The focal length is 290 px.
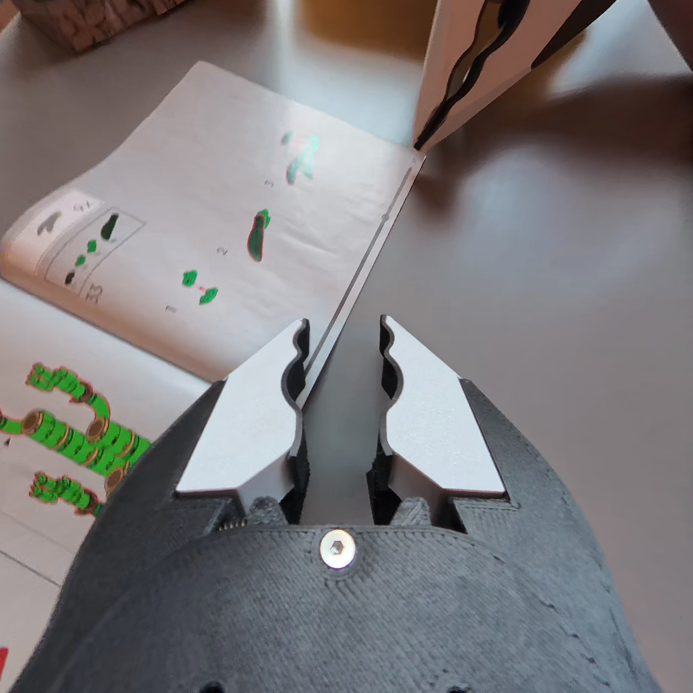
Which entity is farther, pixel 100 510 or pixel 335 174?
pixel 335 174

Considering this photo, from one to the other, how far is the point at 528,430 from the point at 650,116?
0.27 m

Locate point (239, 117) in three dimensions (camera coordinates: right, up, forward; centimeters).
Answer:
(-7.2, 15.5, 19.6)

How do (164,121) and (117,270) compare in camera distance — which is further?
(164,121)

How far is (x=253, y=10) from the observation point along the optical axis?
22.5cm

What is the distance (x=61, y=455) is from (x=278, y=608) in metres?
0.15

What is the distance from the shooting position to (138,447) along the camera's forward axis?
0.436ft

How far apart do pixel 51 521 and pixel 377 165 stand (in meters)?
0.26

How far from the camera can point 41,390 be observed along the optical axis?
0.14 metres

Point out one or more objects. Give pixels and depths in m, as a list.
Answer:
- grey table (525, 337): 0.168 m
- open instruction booklet (210, 180): 0.181 m

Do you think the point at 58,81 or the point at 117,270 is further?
the point at 58,81

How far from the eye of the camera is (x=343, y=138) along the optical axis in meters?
0.20

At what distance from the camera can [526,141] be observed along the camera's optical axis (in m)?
0.21

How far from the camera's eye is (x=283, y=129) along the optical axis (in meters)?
0.20

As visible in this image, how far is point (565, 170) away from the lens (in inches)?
8.05

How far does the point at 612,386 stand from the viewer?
0.535 ft

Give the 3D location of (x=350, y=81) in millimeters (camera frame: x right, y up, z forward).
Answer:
(3, 193, 212)

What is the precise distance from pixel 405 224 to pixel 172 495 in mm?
179
